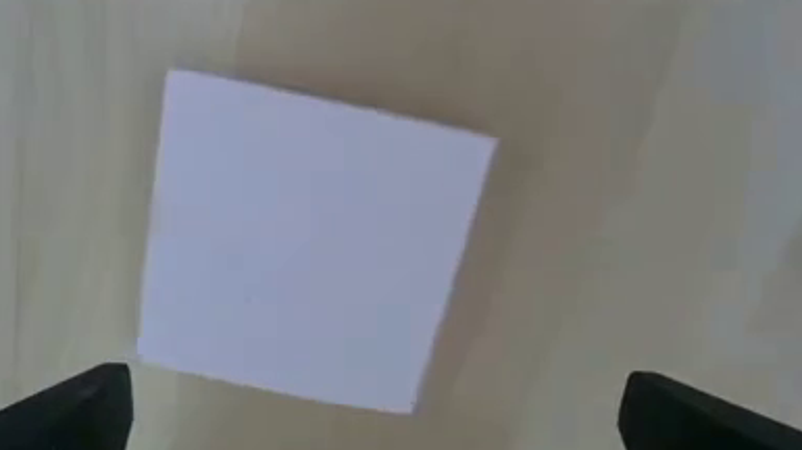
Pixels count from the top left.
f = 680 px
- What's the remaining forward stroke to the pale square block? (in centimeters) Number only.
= 6.7
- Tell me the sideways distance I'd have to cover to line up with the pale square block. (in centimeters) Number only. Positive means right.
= -1.1
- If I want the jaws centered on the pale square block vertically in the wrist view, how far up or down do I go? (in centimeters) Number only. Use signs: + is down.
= -0.7
